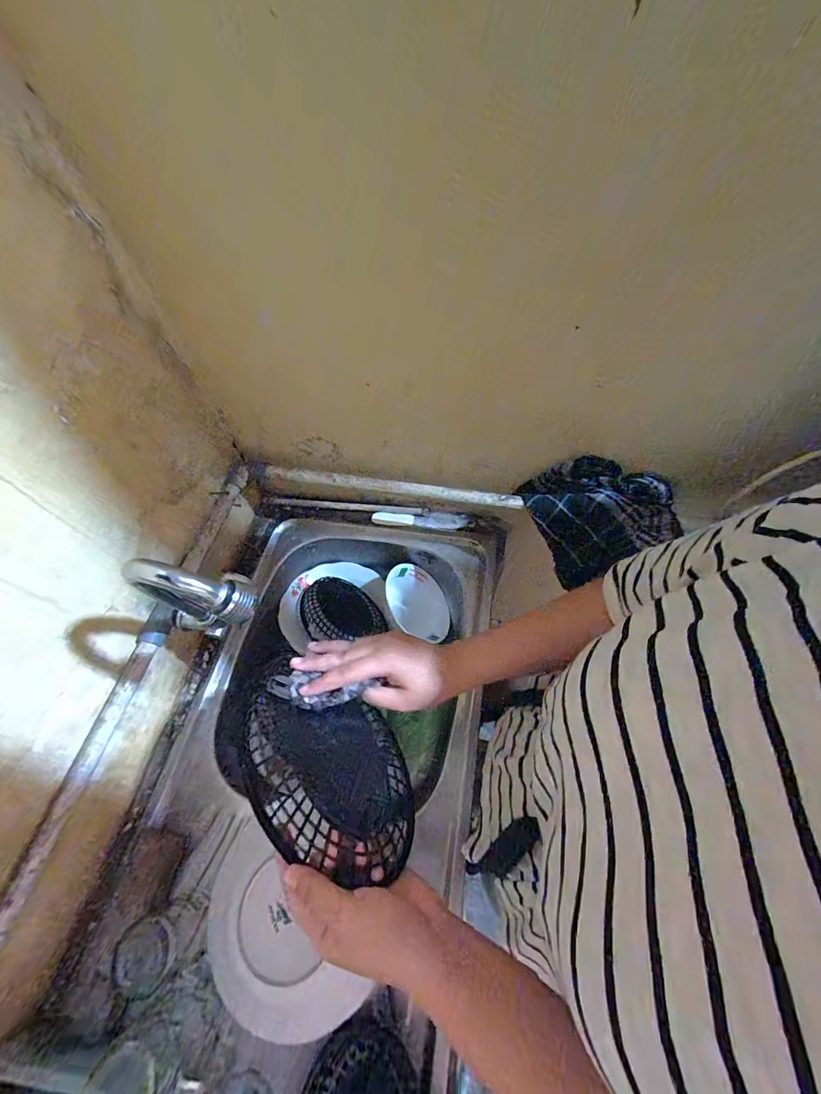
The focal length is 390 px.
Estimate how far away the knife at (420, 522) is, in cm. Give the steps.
Edge pixels: (371, 516), (469, 524)
Real size across the line of sight ~ 18.1 cm
Size in pixels = sqrt((469 - 371)**2 + (524 - 516)**2) = 98 px
Distance from the camera = focal length * real size / size in pixels = 390 * 18.1 / 98 = 72.0 cm
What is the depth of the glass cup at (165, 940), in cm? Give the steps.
Edge pixels: (114, 988), (207, 898)
Real size across the line of sight ~ 14.5 cm
Size in pixels = sqrt((207 - 114)**2 + (988 - 898)**2) = 129 px
Distance from the camera = focal length * real size / size in pixels = 390 * 14.5 / 129 = 43.8 cm
